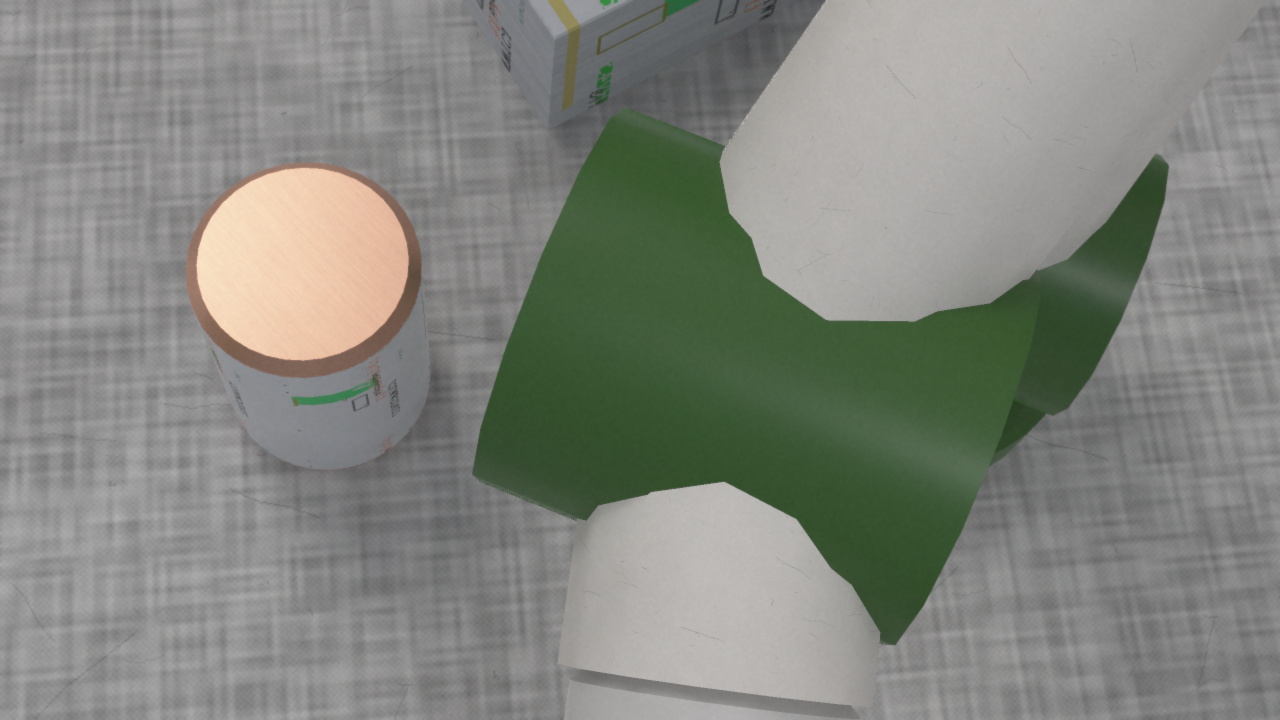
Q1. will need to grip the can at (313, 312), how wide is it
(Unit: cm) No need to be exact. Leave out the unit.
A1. 7

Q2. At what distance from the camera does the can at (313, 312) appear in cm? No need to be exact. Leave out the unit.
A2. 55

